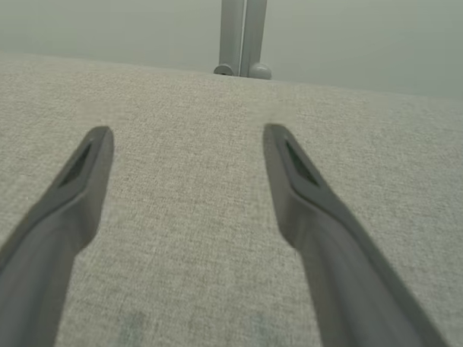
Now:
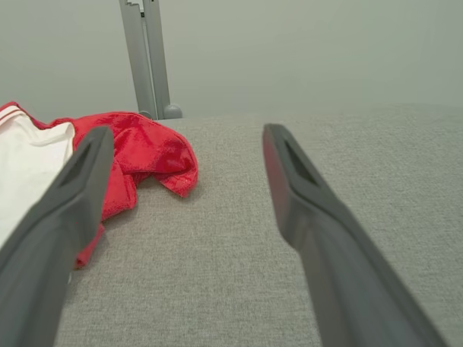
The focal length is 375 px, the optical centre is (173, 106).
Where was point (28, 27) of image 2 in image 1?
out of view
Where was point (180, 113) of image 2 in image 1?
[269, 74]
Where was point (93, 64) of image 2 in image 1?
out of view
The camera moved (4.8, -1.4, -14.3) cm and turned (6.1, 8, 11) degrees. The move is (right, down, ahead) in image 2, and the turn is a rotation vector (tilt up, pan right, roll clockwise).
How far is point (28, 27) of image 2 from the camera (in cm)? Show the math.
Same point in image 1: out of view, so can't triangulate
Estimated depth ≈ 68.9 cm
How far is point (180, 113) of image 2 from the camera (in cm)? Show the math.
Same point in image 1: (269, 74)
Lens distortion: small
Corrected for the turn = (269, 74) rotated by (-6.1, -8, -11) degrees = (211, 102)
Disparity in x = 211 - 180 = 31 px
Pixels from centre = 211 - 173 = 38 px
Depth = (focal length * move right - pixels from centre * move ahead) / disparity = (375 * 4.8 - 38 * (-14.3)) / 31 = (1800 - (-543.4)) / 31 = 2343.4 / 31 = 75.6 cm
